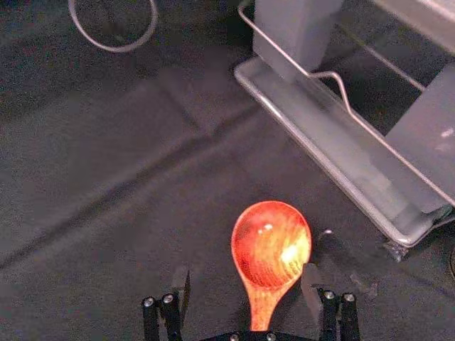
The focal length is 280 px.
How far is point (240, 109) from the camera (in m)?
0.302
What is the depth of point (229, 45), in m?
0.344
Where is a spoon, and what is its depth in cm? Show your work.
Position in the image: (271, 241)
Edge pixels: (238, 272), (309, 254)
Size in the image = √((309 - 238)² + (272 - 254)²) = 73 px
Physical size ≈ 5.5 cm
Distance from the camera = focal length · physical size / size in the image = 280 · 5.5 / 73 = 21.1 cm
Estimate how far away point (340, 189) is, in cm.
26.0
